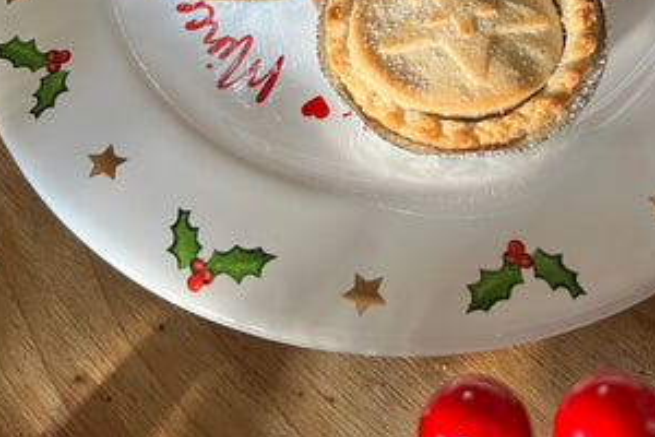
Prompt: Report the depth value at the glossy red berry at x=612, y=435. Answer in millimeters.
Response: about 271 mm

